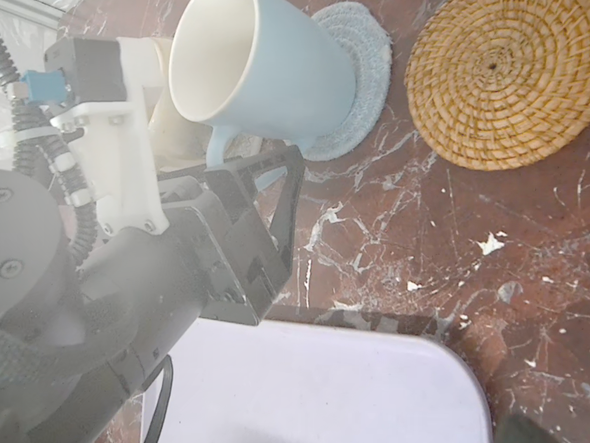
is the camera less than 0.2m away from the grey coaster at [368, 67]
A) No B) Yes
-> A) No
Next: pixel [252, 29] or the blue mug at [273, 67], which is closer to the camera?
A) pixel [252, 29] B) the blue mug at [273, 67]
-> B) the blue mug at [273, 67]
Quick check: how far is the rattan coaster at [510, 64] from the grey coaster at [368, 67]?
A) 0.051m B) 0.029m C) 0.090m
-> C) 0.090m
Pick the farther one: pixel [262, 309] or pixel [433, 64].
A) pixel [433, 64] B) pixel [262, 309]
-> A) pixel [433, 64]
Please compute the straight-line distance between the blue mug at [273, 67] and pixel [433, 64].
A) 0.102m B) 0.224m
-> A) 0.102m
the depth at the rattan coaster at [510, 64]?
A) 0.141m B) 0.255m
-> B) 0.255m
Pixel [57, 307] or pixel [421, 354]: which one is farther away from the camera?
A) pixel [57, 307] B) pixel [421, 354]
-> B) pixel [421, 354]
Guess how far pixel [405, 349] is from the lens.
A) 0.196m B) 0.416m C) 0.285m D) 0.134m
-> C) 0.285m
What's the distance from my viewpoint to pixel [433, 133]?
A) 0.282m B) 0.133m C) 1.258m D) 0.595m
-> A) 0.282m
